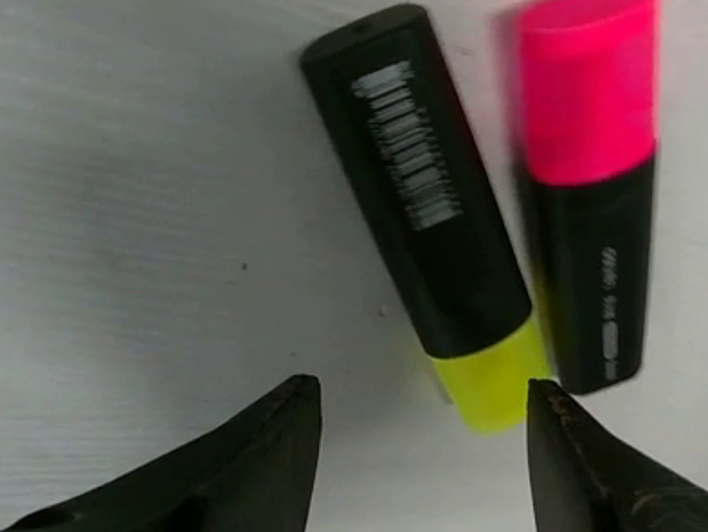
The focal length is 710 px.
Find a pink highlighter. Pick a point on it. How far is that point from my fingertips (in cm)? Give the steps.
Where the fingertips would meet: at (420, 395), depth ≈ 14.9 cm
Pink highlighter: at (586, 38), depth ≈ 12.0 cm
Forward = object depth − fingertip depth = 12.0 − 14.9 = -2.9 cm
Right of the fingertips ≈ 2.9 cm
Down from the fingertips ≈ -6.4 cm
Straight-line distance = √(forward² + right² + down²) = √((-2.9)² + 2.9² + (-6.4)²) = 7.6 cm
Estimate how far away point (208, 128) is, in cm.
12.8
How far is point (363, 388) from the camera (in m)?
0.183
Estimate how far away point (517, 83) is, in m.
0.139
